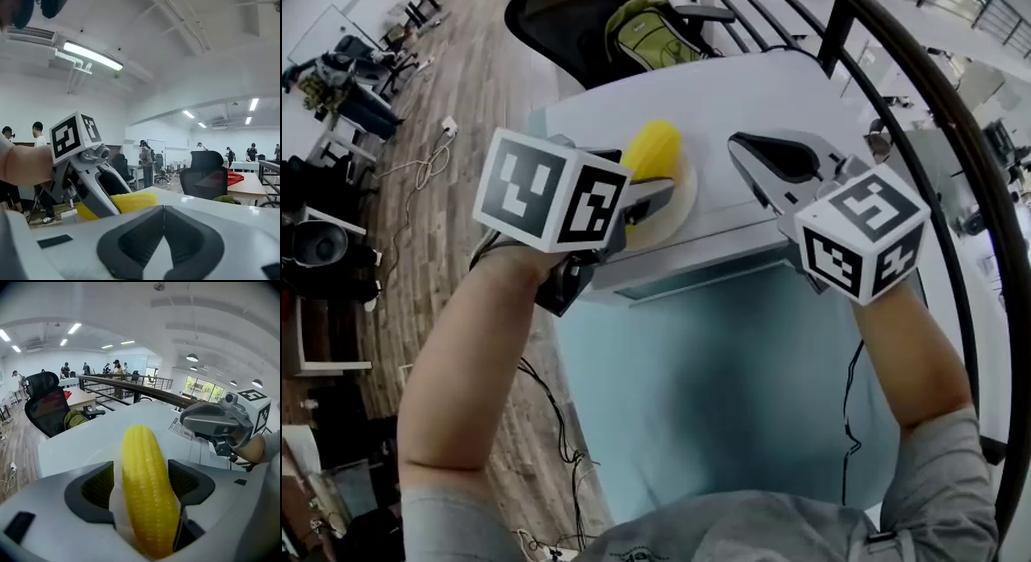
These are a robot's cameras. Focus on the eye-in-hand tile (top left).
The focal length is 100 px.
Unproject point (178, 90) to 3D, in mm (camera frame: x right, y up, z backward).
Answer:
(824, 1136, -2145)

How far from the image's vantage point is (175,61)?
219.8 cm

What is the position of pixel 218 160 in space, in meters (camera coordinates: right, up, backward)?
(0.675, -0.172, -0.717)

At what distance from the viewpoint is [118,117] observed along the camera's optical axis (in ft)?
11.688

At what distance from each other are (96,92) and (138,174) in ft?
9.968

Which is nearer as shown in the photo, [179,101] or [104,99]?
[179,101]

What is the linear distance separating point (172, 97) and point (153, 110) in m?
0.648

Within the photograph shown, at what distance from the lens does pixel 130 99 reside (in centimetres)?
360.4

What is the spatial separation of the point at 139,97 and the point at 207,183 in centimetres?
310.5

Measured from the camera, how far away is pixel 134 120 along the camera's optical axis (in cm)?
334.6

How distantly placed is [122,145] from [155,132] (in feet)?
5.413

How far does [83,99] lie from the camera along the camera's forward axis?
2.926 m

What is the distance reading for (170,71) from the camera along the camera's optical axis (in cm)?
234.4

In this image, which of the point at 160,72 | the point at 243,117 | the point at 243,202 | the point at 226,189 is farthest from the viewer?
the point at 243,117

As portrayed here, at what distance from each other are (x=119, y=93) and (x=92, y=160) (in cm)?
374.2

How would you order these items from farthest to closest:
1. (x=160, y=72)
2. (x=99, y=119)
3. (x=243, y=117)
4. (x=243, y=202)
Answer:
(x=243, y=117)
(x=99, y=119)
(x=160, y=72)
(x=243, y=202)

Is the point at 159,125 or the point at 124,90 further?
the point at 159,125

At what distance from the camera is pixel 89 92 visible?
303.7cm

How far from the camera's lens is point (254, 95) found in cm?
103.1

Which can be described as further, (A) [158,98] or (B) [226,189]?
(A) [158,98]

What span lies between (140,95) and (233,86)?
98.75 inches

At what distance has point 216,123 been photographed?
474.7 centimetres

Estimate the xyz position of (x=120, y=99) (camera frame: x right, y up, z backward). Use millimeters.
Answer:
(-712, 1426, -3652)
